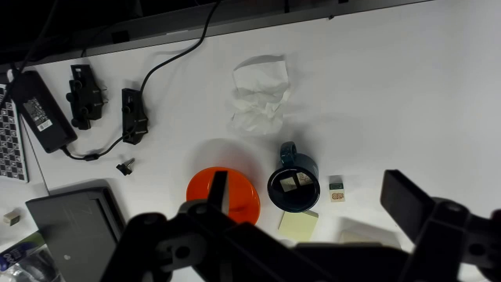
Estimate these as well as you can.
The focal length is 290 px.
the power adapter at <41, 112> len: 18 cm
